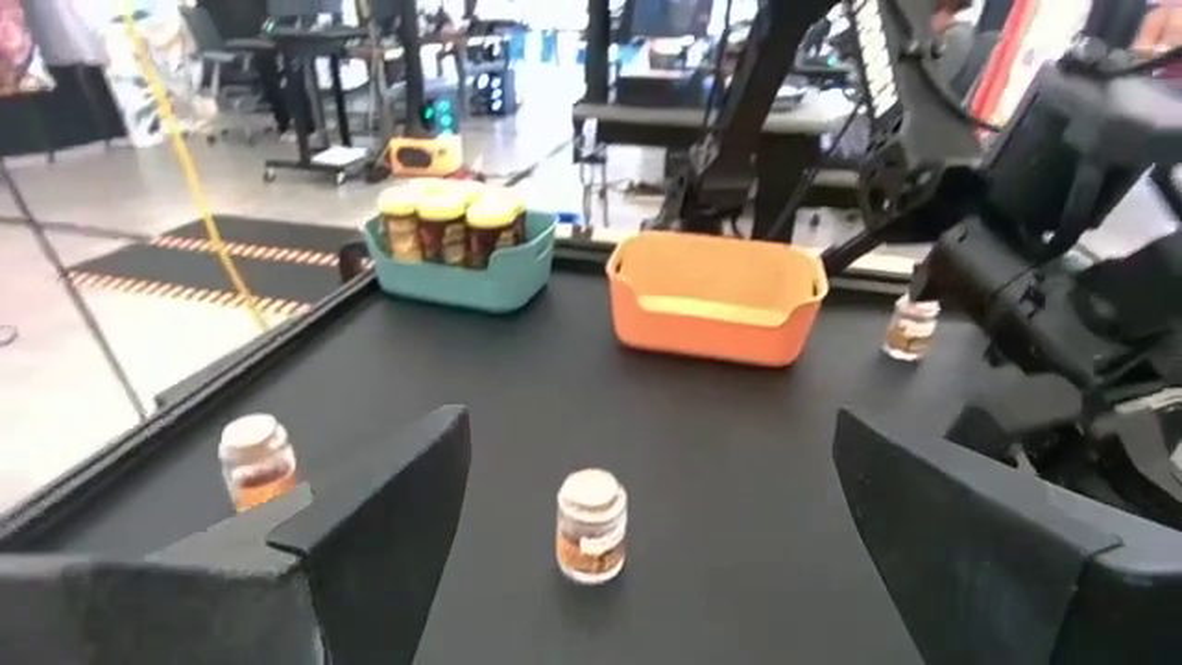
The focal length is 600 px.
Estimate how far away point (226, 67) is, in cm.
459.3
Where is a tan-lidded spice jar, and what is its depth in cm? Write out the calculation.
Position in the image: (593, 497)
Endpoints: (591, 470), (591, 584)
Apparent size = 584 − 470 = 114 px
Physical size ≈ 6.6 cm
Depth = focal length × physical size / apparent size = 600 × 6.6 / 114 = 34.7 cm
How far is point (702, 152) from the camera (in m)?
0.664
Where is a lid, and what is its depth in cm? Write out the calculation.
Position in the image: (494, 209)
Endpoints: (468, 209), (523, 209)
Apparent size = 523 − 468 = 55 px
Physical size ≈ 5.9 cm
Depth = focal length × physical size / apparent size = 600 × 5.9 / 55 = 64.4 cm
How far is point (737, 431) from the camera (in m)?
0.491
